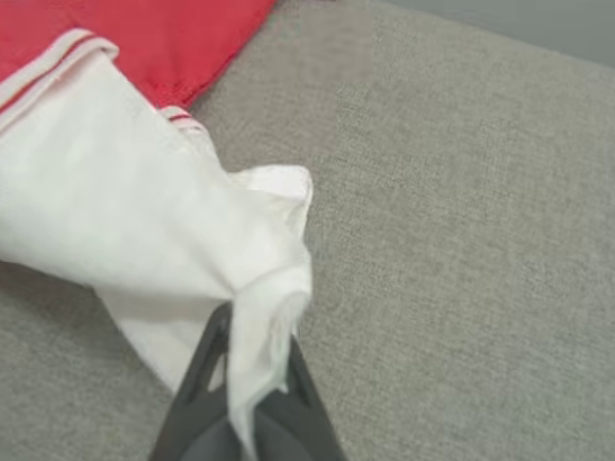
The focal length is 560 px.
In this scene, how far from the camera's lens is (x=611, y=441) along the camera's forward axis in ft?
0.60

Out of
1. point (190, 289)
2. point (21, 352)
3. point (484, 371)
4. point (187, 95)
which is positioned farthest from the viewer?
point (187, 95)

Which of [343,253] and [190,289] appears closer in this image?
[190,289]

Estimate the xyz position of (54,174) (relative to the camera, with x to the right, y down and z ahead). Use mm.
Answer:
(-60, -13, 125)

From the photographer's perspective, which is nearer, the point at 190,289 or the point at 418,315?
the point at 190,289

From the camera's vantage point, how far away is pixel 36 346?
0.16 m

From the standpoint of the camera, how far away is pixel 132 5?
0.876 feet

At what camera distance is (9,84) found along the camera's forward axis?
0.14 metres

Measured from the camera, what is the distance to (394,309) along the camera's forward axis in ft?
0.64

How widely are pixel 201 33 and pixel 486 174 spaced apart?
0.14m

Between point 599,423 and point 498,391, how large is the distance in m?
0.03

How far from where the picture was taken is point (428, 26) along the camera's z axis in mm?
327

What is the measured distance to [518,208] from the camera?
0.24 metres

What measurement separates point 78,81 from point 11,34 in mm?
32

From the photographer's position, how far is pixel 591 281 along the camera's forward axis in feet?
0.73

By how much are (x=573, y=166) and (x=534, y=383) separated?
0.377 ft

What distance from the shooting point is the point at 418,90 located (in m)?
0.28

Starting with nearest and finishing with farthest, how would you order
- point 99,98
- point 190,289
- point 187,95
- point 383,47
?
point 190,289 < point 99,98 < point 187,95 < point 383,47

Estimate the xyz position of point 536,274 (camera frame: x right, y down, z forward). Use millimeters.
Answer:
(84, 17, 218)

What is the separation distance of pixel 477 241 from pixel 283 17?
162 millimetres

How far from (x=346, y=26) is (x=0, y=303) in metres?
0.23

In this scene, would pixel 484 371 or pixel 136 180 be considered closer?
pixel 136 180

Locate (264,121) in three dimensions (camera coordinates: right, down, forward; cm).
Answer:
(-1.9, -4.7, 24.3)
